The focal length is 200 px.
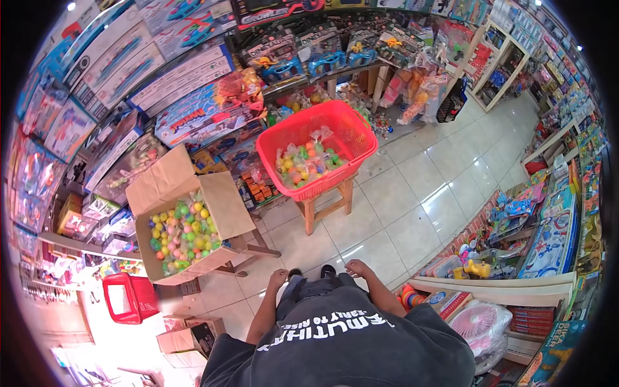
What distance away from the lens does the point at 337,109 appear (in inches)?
29.83

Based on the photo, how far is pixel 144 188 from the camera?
0.617 metres

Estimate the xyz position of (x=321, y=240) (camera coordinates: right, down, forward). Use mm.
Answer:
(85, 338, 1441)

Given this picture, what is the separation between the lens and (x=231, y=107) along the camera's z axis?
0.609 metres

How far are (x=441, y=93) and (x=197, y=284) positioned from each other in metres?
2.431

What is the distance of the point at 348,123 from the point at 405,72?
2.635 feet

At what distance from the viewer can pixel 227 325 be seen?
123.2cm

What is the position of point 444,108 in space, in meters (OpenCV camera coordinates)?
(1.210, -0.773, 1.370)

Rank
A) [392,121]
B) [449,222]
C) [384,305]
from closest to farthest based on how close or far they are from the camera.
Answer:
[384,305] < [449,222] < [392,121]

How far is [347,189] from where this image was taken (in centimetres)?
104.4

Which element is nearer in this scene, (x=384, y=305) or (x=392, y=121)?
(x=384, y=305)

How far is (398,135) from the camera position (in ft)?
5.409

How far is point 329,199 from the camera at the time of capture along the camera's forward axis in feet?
4.988

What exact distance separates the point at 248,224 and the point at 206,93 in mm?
477

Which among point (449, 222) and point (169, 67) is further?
point (449, 222)

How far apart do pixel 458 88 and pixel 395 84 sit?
753 millimetres

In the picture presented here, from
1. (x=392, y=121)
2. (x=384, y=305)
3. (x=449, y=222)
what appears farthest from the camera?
(x=392, y=121)

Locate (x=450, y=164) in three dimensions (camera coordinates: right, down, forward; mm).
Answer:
(1414, -299, 1628)

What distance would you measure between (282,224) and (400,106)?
65.27 inches

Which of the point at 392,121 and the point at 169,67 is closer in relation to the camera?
the point at 169,67

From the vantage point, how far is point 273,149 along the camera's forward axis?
0.790 meters

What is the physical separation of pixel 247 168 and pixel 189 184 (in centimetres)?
67.9

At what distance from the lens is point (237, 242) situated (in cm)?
71.2
